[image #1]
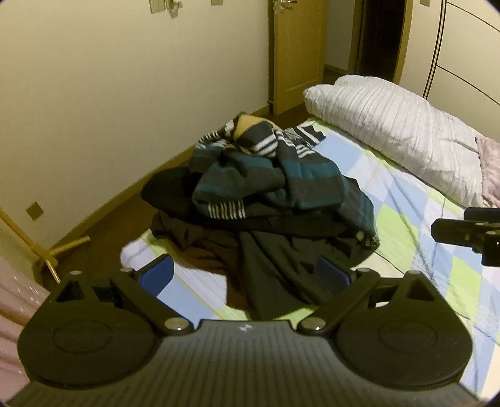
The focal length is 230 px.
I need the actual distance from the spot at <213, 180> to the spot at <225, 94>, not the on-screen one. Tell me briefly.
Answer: Around 1073 mm.
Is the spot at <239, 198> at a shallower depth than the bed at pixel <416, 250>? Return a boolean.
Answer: True
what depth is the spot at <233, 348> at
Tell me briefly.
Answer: 52 mm or so.
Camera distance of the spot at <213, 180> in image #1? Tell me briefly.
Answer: About 377 mm from the camera.
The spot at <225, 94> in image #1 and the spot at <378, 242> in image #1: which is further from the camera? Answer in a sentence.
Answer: The spot at <225, 94> in image #1, it's more distant.
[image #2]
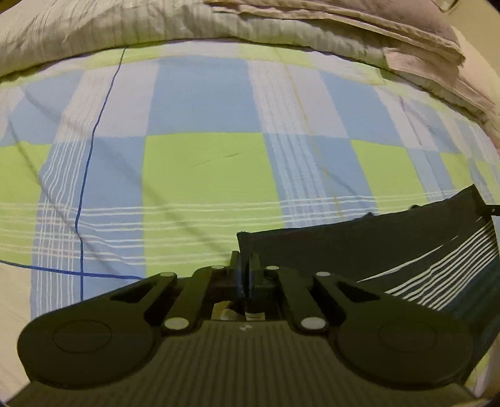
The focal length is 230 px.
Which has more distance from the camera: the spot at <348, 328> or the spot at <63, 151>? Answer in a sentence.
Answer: The spot at <63, 151> sits farther back.
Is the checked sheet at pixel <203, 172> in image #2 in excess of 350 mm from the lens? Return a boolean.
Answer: False
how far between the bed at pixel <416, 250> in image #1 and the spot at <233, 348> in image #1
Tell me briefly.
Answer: Somewhere around 609 mm.
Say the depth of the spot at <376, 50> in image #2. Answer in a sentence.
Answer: The spot at <376, 50> in image #2 sits about 398 mm away.
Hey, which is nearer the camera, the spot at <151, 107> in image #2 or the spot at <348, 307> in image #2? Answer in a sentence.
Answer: That's the spot at <348, 307> in image #2.
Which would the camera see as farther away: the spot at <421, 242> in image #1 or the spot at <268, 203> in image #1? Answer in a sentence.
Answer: The more distant is the spot at <421, 242> in image #1.
